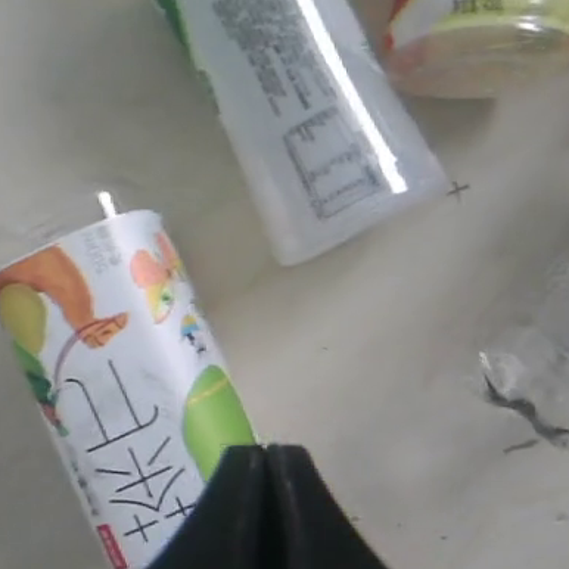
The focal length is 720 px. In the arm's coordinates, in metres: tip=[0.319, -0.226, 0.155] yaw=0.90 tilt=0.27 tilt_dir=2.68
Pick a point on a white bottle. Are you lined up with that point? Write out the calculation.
White bottle: at (304, 109)
Spot straight below the gripper: (293, 344)
Gap right in the image: about 0.005 m
Gap up in the image: about 0.083 m
Image right, in the arm's axes = (cos(yaw), sin(yaw)) = (cos(0.90), sin(0.90)) = (0.622, 0.783)
Image up, in the arm's axes = (-sin(yaw), cos(yaw)) = (-0.783, 0.622)
Move = gap right * image right + gap up * image up = 0.005 * (0.622, 0.783) + 0.083 * (-0.783, 0.622) = (-0.062, 0.056) m
Target = tip + move = (0.319, -0.226) + (-0.062, 0.056) = (0.257, -0.170) m
Length of the move = sqrt((-0.062)^2 + 0.056^2) = 0.084 m
Lined up (within 0.02 m)? 0.084 >= 0.02, so no
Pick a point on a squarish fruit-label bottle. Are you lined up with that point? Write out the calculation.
Squarish fruit-label bottle: at (112, 391)
Spot straight below the gripper: (293, 344)
Gap right in the image: about -0.057 m
Gap up in the image: about -0.007 m
Image right, in the arm's axes = (cos(yaw), sin(yaw)) = (cos(0.90), sin(0.90)) = (0.622, 0.783)
Image up, in the arm's axes = (-sin(yaw), cos(yaw)) = (-0.783, 0.622)
Move = gap right * image right + gap up * image up = -0.057 * (0.622, 0.783) + (-0.007) * (-0.783, 0.622) = (-0.030, -0.049) m
Target = tip + move = (0.319, -0.226) + (-0.030, -0.049) = (0.289, -0.275) m
Length of the move = sqrt((-0.030)^2 + (-0.049)^2) = 0.057 m
Lined up (within 0.02 m)? 0.057 >= 0.02, so no
